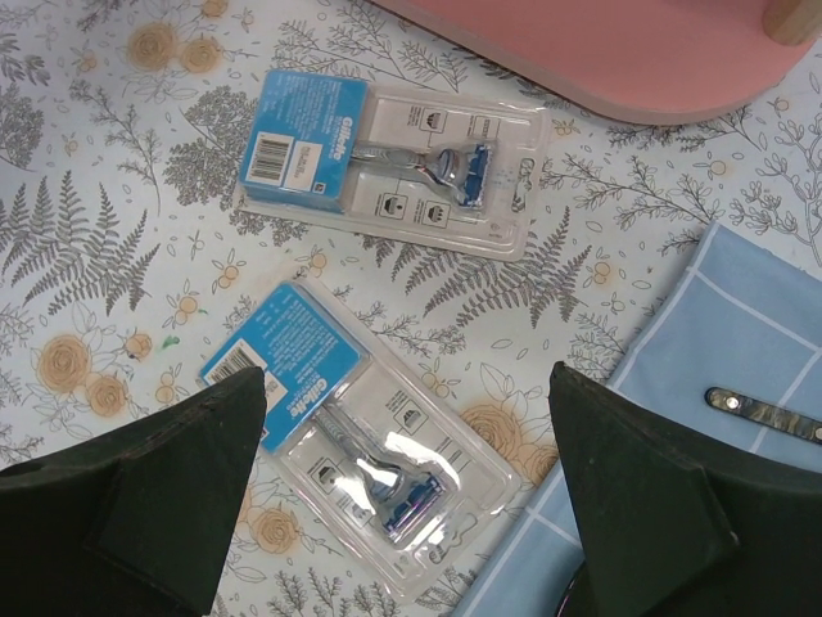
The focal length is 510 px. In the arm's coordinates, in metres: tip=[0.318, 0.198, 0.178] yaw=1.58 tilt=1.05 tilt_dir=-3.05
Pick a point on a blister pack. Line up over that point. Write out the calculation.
Blister pack: pixel (427, 167)
Where the gripper would land: (446, 392)
Offset right in the image ~ -0.010 m
Offset up in the image ~ 0.138 m
Image right, in the arm's axes = (cos(yaw), sin(yaw)) = (cos(1.58), sin(1.58)) = (-0.009, 1.000)
Image up, in the arm's axes = (-sin(yaw), cos(yaw)) = (-1.000, -0.009)
Move = offset right * image right + offset up * image up = -0.010 * (-0.009, 1.000) + 0.138 * (-1.000, -0.009) = (-0.138, -0.011) m
Target = tip + move = (0.318, 0.198) + (-0.138, -0.011) = (0.180, 0.187) m
Length of the move = sqrt((-0.138)**2 + (-0.011)**2) = 0.138 m
Lined up before moving (within 0.02 m)? 0.138 >= 0.02, so no
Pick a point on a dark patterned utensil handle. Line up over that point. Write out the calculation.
Dark patterned utensil handle: pixel (728, 401)
Where the gripper would land: (446, 392)
Offset right in the image ~ 0.157 m
Offset up in the image ~ -0.005 m
Image right, in the arm's axes = (cos(yaw), sin(yaw)) = (cos(1.58), sin(1.58)) = (-0.009, 1.000)
Image up, in the arm's axes = (-sin(yaw), cos(yaw)) = (-1.000, -0.009)
Move = offset right * image right + offset up * image up = 0.157 * (-0.009, 1.000) + (-0.005) * (-1.000, -0.009) = (0.004, 0.157) m
Target = tip + move = (0.318, 0.198) + (0.004, 0.157) = (0.322, 0.355) m
Length of the move = sqrt(0.004**2 + 0.157**2) = 0.157 m
Lined up before moving (within 0.02 m)? 0.157 >= 0.02, so no
